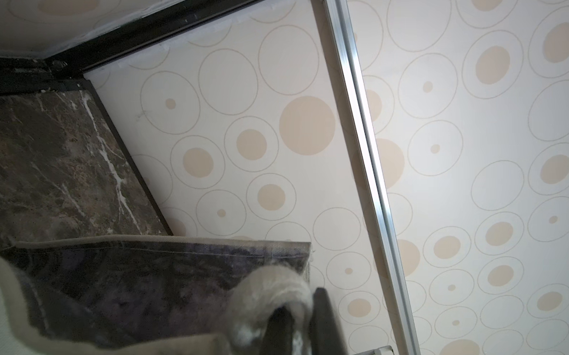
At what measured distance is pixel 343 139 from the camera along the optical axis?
45.3 centimetres

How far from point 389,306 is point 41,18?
0.787 metres

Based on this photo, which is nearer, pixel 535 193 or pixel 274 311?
pixel 274 311

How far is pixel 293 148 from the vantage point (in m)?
0.465

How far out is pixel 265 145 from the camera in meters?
0.467

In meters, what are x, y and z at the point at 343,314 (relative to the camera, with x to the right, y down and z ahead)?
(0.151, 0.324, 0.619)

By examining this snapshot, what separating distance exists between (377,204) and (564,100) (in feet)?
1.254

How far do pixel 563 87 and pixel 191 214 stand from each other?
74.1 cm

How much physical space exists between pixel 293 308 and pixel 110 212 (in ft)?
1.320

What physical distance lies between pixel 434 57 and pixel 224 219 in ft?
1.620

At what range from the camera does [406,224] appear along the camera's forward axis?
1.675 feet

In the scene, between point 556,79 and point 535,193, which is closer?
point 556,79

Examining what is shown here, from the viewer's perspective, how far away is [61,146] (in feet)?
1.103

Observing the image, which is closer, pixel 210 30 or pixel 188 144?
pixel 210 30

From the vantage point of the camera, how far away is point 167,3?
35.4 cm

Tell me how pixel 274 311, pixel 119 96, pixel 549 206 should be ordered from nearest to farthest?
1. pixel 274 311
2. pixel 119 96
3. pixel 549 206

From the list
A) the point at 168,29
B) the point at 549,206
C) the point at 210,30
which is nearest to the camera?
the point at 168,29

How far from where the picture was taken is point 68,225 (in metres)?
0.321

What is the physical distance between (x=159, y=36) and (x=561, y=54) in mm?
672

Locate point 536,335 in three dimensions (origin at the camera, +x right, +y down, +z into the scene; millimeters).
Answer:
(657, 382, 603)

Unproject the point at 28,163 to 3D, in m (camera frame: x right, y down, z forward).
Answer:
(-0.295, -0.016, 0.296)

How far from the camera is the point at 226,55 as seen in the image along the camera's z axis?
0.410m

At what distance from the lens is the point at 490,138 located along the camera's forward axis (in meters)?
0.433
